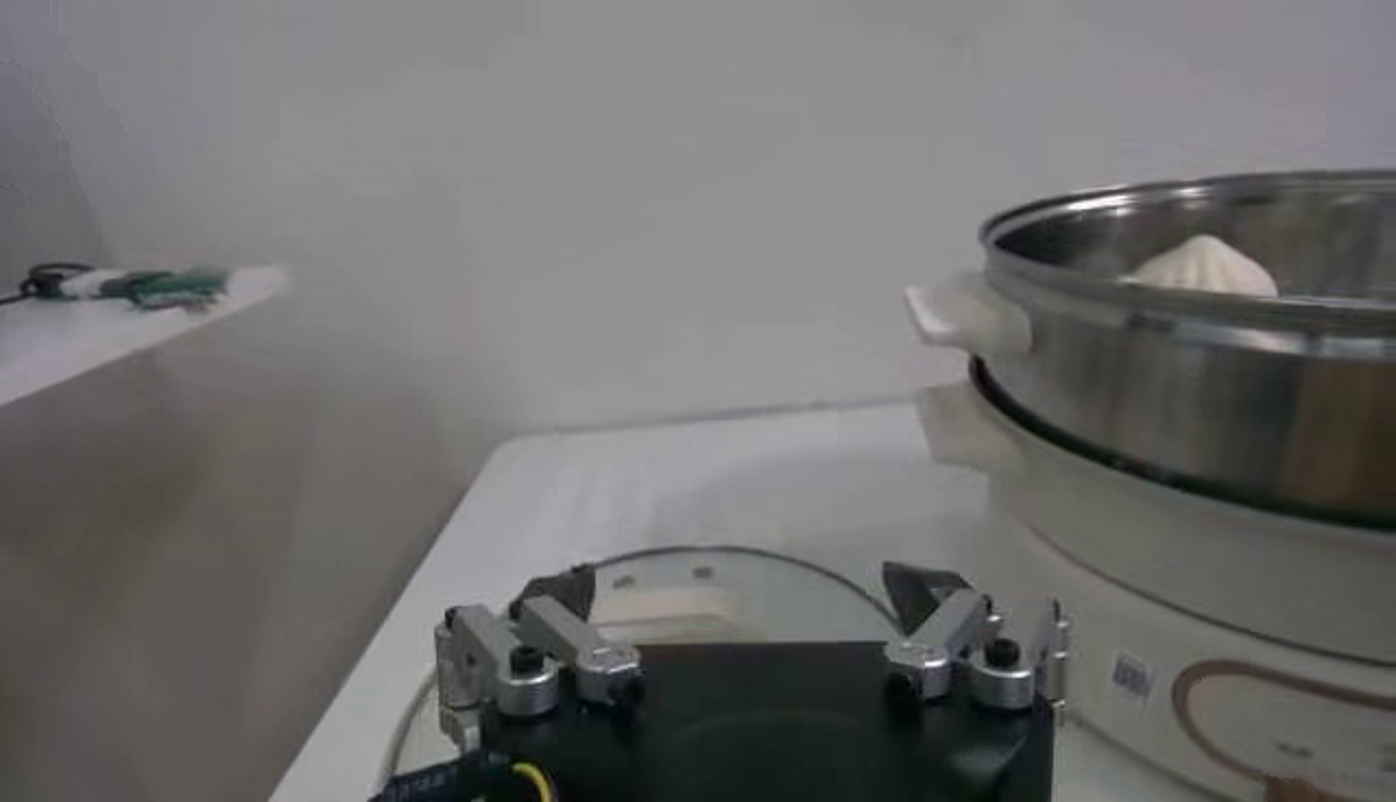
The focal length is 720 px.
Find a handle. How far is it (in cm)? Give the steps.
Location: (967, 319)
Edge pixels: (912, 313), (1026, 313)
Apparent size = 1026 - 912 = 114 px
Physical size ≈ 4.9 cm
Distance from the camera = focal length × physical size / apparent size = 720 × 4.9 / 114 = 30.9 cm
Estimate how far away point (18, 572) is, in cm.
80.6
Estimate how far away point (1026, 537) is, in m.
0.341
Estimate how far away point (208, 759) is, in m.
0.917
